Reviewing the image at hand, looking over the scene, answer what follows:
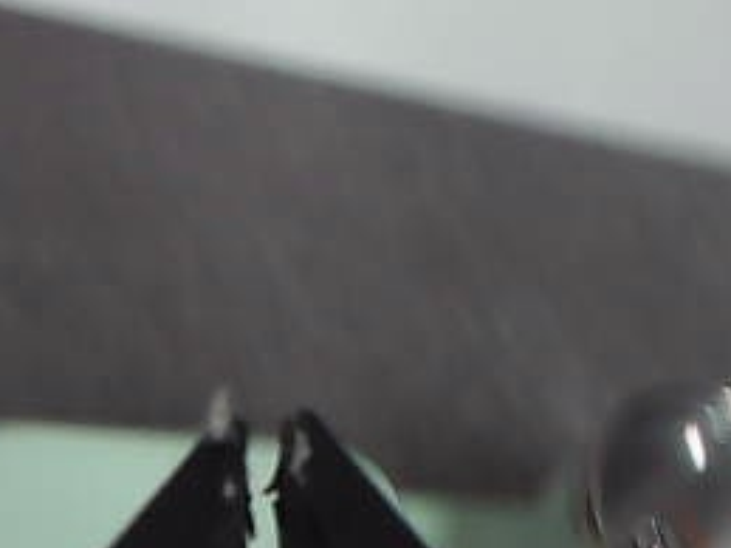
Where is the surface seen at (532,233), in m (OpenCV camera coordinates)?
(0.103, -0.026, 0.808)

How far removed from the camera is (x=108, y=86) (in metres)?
0.706

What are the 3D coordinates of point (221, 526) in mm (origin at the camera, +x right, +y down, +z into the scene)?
(-11, 19, 98)

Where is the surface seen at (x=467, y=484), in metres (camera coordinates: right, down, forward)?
(0.047, 0.098, 0.621)

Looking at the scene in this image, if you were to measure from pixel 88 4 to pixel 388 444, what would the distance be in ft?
1.038

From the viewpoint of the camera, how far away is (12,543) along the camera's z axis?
37.4cm

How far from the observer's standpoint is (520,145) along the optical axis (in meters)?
0.882

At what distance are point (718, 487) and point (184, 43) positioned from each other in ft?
1.435

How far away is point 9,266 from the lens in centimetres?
57.4

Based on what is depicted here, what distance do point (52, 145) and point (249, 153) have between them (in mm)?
124

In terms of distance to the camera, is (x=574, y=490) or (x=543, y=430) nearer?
(x=574, y=490)

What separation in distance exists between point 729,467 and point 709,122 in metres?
0.551

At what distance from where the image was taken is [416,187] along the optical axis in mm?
781

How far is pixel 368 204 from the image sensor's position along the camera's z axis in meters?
0.746

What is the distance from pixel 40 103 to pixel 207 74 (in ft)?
0.417

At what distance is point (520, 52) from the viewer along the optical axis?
86.7cm

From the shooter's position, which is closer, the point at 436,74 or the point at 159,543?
the point at 159,543

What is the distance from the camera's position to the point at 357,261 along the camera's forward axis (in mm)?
702

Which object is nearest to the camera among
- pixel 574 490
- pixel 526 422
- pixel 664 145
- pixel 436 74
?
pixel 574 490

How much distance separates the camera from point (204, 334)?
0.605 metres

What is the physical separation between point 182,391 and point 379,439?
100 mm

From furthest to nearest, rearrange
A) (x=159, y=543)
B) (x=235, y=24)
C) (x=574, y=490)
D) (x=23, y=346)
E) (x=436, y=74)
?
(x=436, y=74) → (x=235, y=24) → (x=23, y=346) → (x=574, y=490) → (x=159, y=543)

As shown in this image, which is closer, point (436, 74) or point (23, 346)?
point (23, 346)
